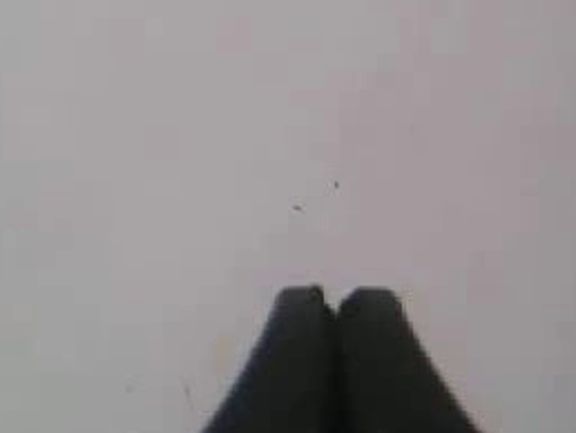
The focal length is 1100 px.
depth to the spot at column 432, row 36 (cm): 38.3
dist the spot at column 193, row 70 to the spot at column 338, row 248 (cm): 9.5
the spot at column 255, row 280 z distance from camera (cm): 30.7
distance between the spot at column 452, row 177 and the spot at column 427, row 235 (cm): 2.5
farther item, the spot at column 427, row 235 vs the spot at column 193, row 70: spot at column 193, row 70
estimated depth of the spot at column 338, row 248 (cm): 31.4
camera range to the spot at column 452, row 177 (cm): 33.3
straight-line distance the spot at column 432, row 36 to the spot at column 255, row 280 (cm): 12.6
